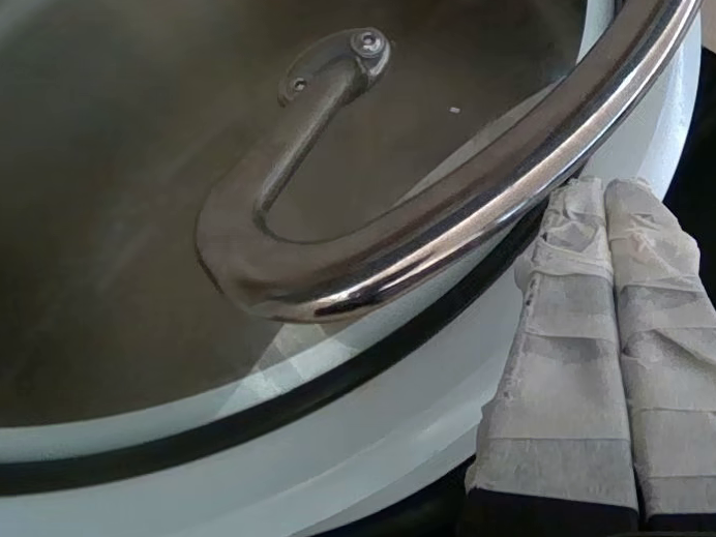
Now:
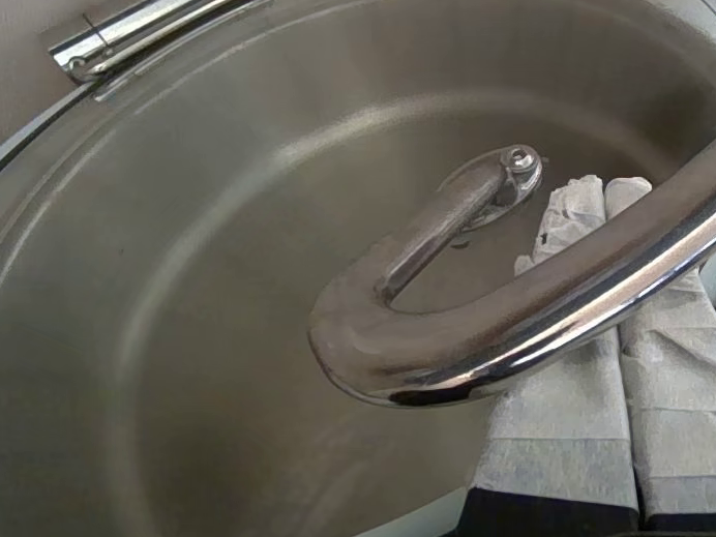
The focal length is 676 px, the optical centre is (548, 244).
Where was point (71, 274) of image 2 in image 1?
out of view
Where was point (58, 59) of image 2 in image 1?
out of view
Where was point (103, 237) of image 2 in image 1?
out of view
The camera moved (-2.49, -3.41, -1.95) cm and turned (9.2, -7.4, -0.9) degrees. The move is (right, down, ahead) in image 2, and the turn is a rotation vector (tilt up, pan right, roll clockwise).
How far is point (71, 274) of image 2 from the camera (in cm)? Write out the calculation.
Match in image 1: out of view, so can't triangulate
Depth: about 28.0 cm
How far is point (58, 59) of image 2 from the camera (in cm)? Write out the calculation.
Match in image 1: out of view, so can't triangulate
Depth: about 30.9 cm
